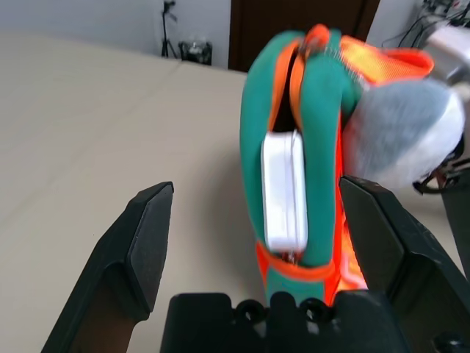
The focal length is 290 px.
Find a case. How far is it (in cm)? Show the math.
Pixel: (285, 191)
Opposite edges: (280, 133), (287, 251)
Span in pixels = √((287 - 280)² + (251 - 133)²) = 118 px
Actual span ≈ 8.7 cm
Distance = focal length × actual span / span in pixels = 290 × 8.7 / 118 = 21.4 cm
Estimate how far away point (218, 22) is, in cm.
204.0
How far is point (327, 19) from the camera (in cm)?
172.9
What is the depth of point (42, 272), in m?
0.31
